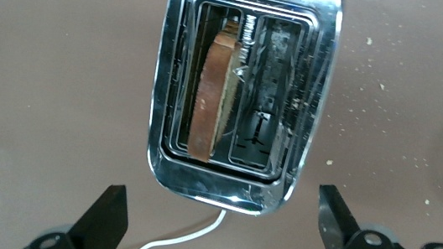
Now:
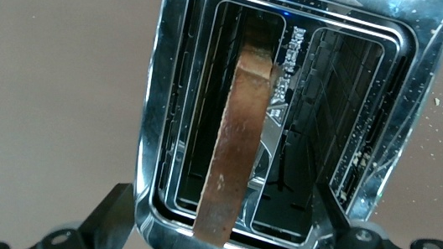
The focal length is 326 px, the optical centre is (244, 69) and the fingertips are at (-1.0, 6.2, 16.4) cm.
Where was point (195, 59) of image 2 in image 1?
[188, 40]
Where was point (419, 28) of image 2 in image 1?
[320, 11]
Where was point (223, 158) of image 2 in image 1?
[203, 89]
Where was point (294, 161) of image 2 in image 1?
[266, 129]
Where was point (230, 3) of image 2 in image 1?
[209, 5]
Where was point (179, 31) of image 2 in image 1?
[177, 22]
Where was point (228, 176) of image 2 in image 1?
[207, 100]
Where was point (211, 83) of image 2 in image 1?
[200, 62]
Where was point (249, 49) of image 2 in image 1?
[222, 33]
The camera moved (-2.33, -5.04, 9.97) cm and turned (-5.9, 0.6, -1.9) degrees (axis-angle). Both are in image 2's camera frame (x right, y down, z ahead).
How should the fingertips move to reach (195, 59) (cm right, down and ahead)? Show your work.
Same point in image 1: (188, 40)
Lens distortion: small
Without the rotation = (188, 40) rotated by (5.9, -0.6, 1.9) degrees = (185, 4)
Disparity in y = 4 - 59 = -55 px
Pixels from centre = 4 - 69 = -65 px
Depth = (focal length * move down - pixels from centre * move ahead) / disparity = (326 * (-5.04) - (-65) * 9.97) / (-55) = (-1643.04 - (-648.05)) / (-55) = -994.99 / (-55) = 18.1 cm
Right of the camera = (x - centre x) * depth / focal length = (195 - 244) * 18.1 / 326 = -2.7 cm
Down from the camera = (y - centre y) * depth / focal length = (59 - 69) * 18.1 / 326 = -0.6 cm
Offset = (right, down, depth) - fingertips = (-2.7, -0.6, 18.1) - (-1.0, 6.2, 16.4) = (-1.7, -6.8, 1.7) cm
Between the fingers? no
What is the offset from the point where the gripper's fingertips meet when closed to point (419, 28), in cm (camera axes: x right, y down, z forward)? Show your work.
Same point in image 1: (320, 11)
Lens distortion: small
Without the rotation = (320, 11) rotated by (5.9, -0.6, 1.9) degrees = (321, -22)
Disparity in x = 321 - 419 = -98 px
Pixels from centre = 321 - 244 = 77 px
Depth = (focal length * move right - pixels from centre * move ahead) / disparity = (326 * (-2.33) - 77 * 9.97) / (-98) = (-759.58 - 767.69) / (-98) = -1527.27 / (-98) = 15.6 cm
Right of the camera = (x - centre x) * depth / focal length = (419 - 244) * 15.6 / 326 = 8.4 cm
Down from the camera = (y - centre y) * depth / focal length = (28 - 69) * 15.6 / 326 = -2.0 cm
Offset = (right, down, depth) - fingertips = (8.4, -2.0, 15.6) - (-1.0, 6.2, 16.4) = (9.4, -8.2, -0.8) cm
Between the fingers? no
